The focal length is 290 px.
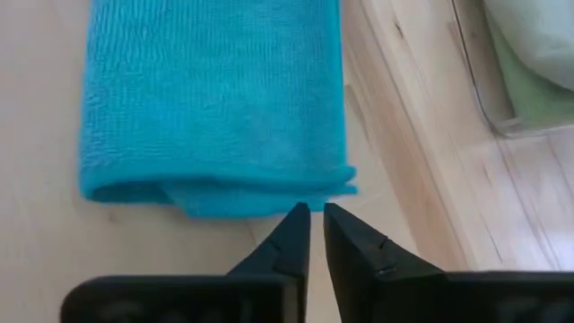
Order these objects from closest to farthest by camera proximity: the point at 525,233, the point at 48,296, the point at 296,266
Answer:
1. the point at 296,266
2. the point at 48,296
3. the point at 525,233

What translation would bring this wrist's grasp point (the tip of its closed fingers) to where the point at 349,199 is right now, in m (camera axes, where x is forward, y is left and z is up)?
(0.054, -0.023, -0.002)

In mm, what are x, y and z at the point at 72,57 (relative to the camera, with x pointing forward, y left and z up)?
(122, 92, 44)

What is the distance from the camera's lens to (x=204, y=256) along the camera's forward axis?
129 mm

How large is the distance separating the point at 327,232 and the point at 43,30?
0.464 ft

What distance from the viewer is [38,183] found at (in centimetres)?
11.0

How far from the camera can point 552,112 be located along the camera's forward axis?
0.663ft

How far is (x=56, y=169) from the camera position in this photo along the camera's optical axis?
11.3 centimetres

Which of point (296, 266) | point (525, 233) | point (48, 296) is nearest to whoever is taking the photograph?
point (296, 266)

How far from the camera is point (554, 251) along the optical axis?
228mm

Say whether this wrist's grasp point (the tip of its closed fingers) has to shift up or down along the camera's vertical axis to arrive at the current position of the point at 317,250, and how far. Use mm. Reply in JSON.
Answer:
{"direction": "down", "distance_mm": 27}

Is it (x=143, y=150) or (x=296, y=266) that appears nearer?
(x=296, y=266)

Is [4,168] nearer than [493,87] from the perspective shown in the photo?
Yes

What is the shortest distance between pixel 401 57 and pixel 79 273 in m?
0.215

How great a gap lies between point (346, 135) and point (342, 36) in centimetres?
6.5

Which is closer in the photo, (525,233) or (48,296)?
(48,296)

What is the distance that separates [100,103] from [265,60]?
79 mm

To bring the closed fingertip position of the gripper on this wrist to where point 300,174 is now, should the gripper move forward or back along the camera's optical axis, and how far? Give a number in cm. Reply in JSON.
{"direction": "forward", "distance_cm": 3.6}

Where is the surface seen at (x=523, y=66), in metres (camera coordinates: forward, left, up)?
(0.212, -0.172, 0.070)

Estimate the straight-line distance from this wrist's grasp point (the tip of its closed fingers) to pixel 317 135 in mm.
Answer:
55

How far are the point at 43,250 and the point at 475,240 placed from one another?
236 mm

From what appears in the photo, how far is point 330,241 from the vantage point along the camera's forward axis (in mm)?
98

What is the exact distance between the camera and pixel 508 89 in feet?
0.736

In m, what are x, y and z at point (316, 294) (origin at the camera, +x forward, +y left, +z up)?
(0.145, -0.013, -0.066)

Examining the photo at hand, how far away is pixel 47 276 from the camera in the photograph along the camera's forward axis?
0.106 metres

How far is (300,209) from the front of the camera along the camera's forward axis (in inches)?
3.79

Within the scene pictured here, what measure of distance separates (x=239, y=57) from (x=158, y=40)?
3.8 centimetres
